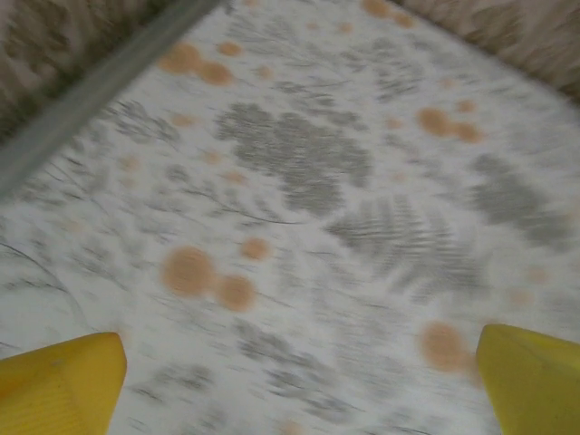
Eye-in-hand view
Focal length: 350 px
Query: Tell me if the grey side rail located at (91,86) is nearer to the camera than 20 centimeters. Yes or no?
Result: no
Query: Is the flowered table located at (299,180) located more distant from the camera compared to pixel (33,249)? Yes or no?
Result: yes
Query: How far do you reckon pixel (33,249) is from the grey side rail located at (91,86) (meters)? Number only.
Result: 0.16
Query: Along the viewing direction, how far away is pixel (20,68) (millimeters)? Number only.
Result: 306
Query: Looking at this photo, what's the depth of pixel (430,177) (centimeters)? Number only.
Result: 36
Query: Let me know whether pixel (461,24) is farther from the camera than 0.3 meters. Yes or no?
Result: yes
